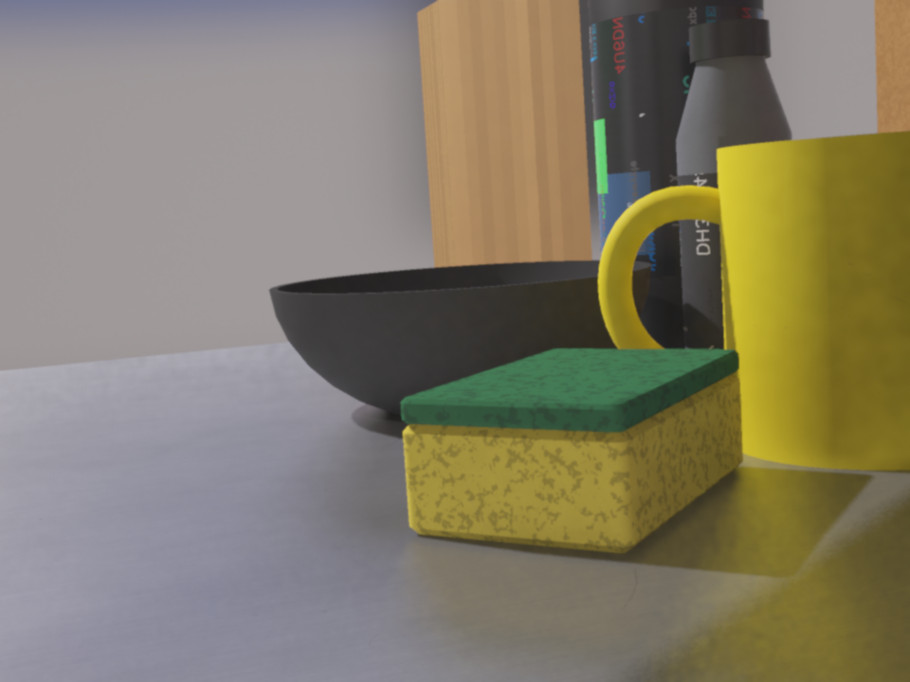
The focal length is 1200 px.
Input: I'd like to know the distance between the sponge at (573,446) and the mug at (800,293).
(1) 5.3 centimetres
(2) 9.7 centimetres
Output: 2
Input: Work out whether the bowl at (442,325) or point (882,130) is the more distant one.
(1) point (882,130)
(2) the bowl at (442,325)
Output: 1
Input: Between the mug at (800,293) and the sponge at (573,446), what's closest to the camera?
(1) the mug
(2) the sponge
Output: 2
